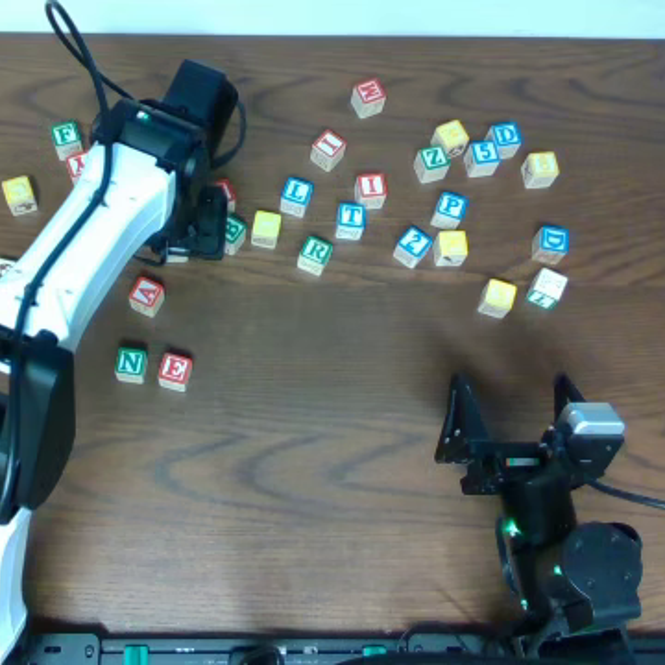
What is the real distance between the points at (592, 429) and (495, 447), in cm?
10.1
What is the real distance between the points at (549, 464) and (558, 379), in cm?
10.2
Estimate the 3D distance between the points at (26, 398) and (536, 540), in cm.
43.3
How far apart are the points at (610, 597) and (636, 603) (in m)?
0.017
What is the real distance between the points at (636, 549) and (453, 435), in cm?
18.3
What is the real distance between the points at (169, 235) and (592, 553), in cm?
43.0
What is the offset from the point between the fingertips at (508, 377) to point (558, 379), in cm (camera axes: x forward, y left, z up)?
0.6, -4.8, -0.2
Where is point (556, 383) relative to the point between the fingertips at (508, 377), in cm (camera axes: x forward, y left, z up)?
0.8, -4.7, -0.6
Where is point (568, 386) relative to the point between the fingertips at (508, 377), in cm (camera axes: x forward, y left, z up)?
-0.8, -5.0, -0.8
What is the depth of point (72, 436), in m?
0.559
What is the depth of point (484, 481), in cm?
70.7
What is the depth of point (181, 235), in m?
0.779
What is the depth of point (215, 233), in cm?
79.5
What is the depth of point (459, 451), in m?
0.705
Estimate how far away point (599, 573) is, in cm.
59.2
